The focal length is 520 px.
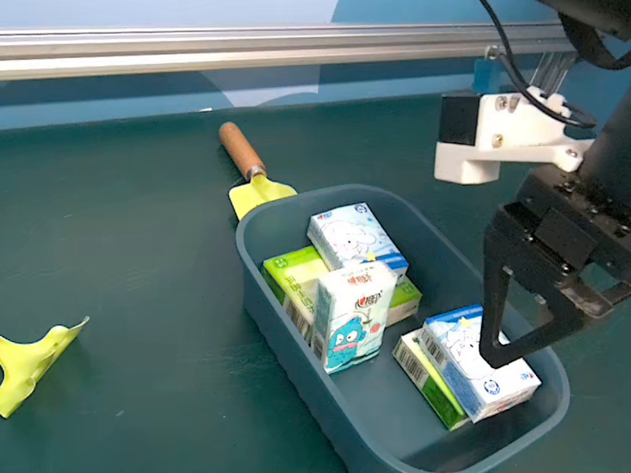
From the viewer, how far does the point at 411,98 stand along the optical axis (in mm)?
695

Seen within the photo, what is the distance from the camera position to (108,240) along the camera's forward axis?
1.387ft

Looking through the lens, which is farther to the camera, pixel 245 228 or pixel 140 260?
pixel 140 260

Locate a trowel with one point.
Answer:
[258,189]

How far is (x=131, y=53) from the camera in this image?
511mm

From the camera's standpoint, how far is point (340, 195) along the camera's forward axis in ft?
1.41

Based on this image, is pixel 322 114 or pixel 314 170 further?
pixel 322 114

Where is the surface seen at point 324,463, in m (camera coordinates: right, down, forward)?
(0.006, 0.138, 0.318)

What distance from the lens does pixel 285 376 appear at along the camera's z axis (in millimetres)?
360

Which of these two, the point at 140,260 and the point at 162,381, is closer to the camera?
the point at 162,381

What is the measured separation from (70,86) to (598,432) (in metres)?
0.55

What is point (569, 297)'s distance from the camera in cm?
23.1

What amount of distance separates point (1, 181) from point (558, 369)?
17.95 inches

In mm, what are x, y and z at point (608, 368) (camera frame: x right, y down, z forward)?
(246, 106, 425)

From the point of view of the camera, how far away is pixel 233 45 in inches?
21.70

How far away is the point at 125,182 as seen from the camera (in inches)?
18.77

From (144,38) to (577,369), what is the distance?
0.47 metres

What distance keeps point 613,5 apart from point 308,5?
0.45m
